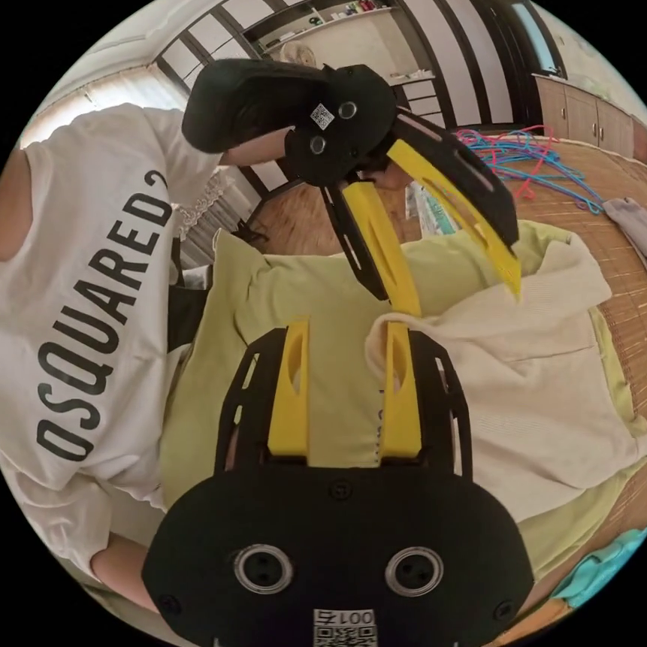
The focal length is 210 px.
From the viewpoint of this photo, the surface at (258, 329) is three hundred six millimetres away.
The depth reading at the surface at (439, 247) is two hundred ninety-two millimetres.
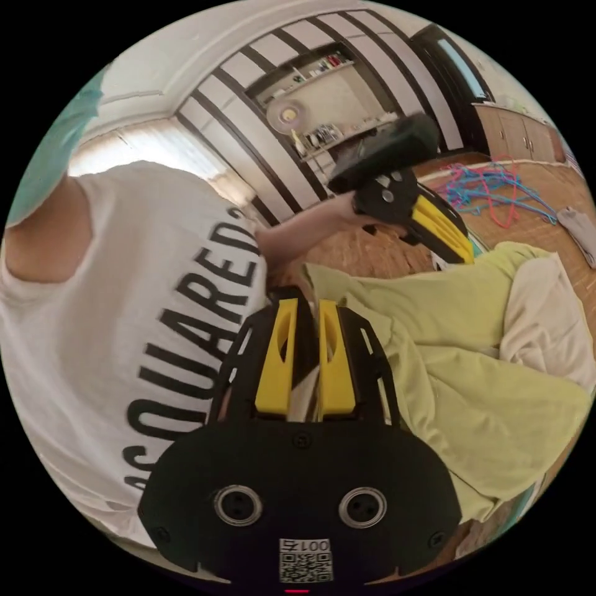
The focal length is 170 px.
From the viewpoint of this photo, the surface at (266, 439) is forty-four millimetres away.
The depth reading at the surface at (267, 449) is forty-two millimetres.
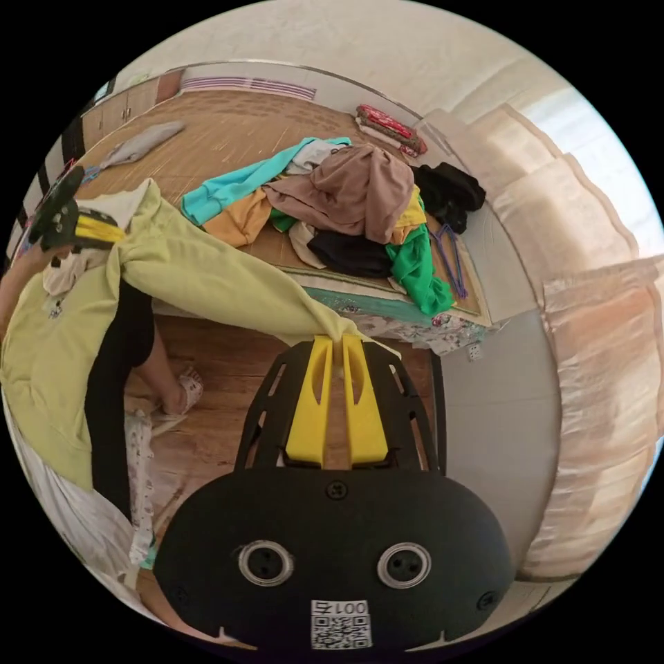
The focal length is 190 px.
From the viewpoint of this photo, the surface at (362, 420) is sixty-nine millimetres away.
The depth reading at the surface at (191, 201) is three hundred thirty-three millimetres.
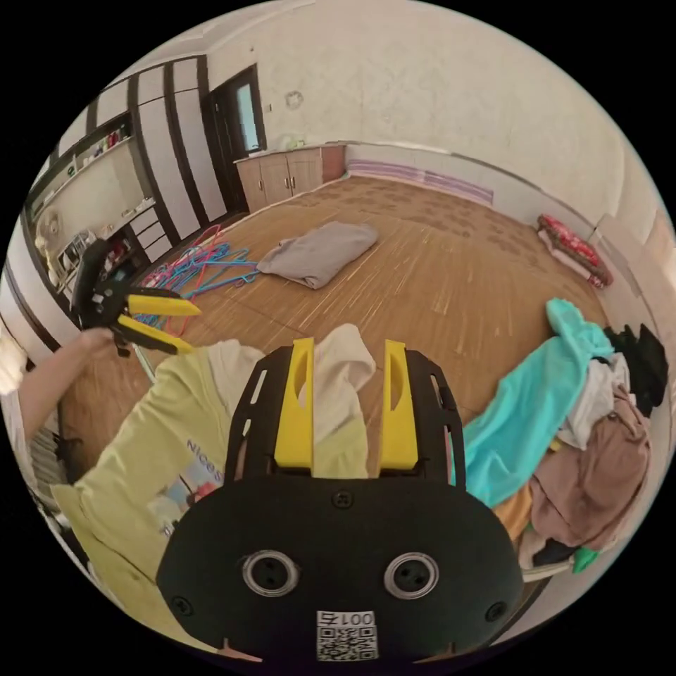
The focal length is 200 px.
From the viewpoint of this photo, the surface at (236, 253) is six hundred ninety-three millimetres away.
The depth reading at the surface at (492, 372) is three hundred seventy-three millimetres.
